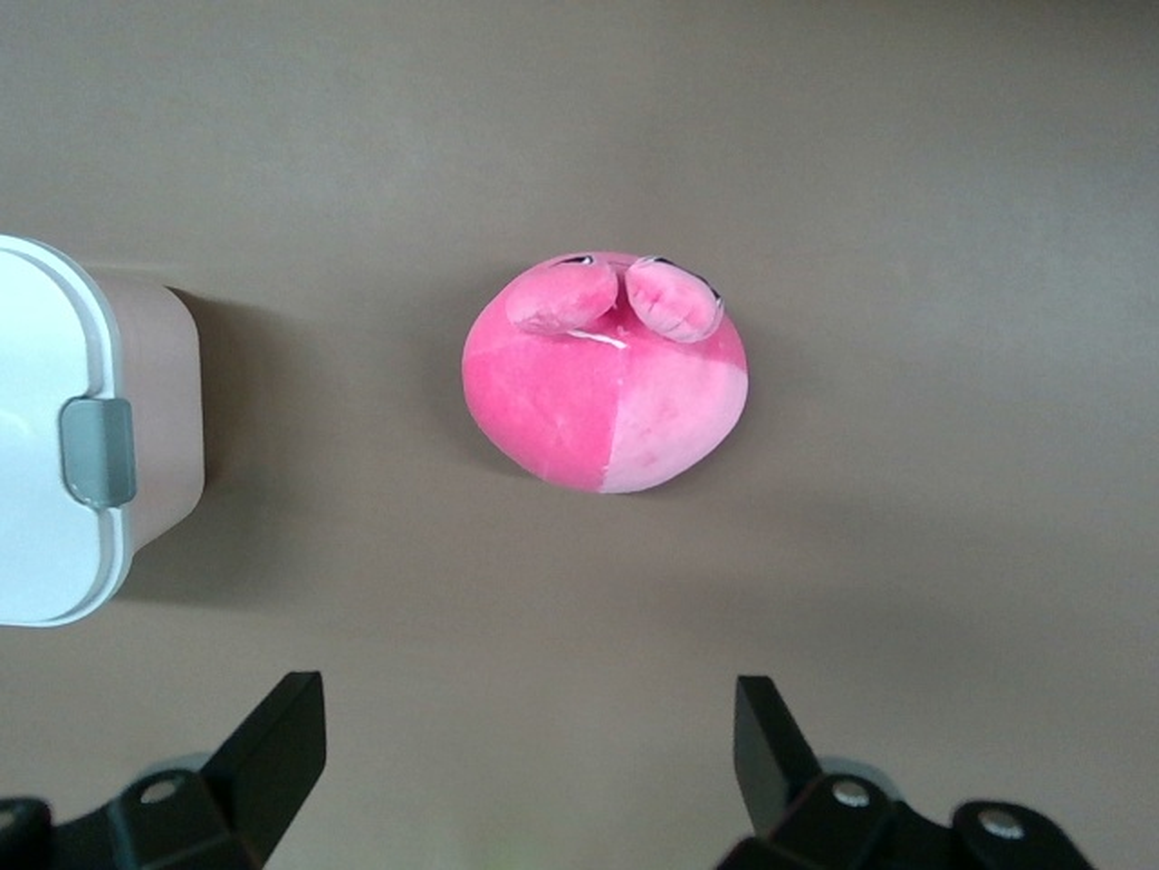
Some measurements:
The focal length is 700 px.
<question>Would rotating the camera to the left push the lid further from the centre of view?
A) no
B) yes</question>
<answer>A</answer>
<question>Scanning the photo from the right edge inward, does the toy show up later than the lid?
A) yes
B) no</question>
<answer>B</answer>
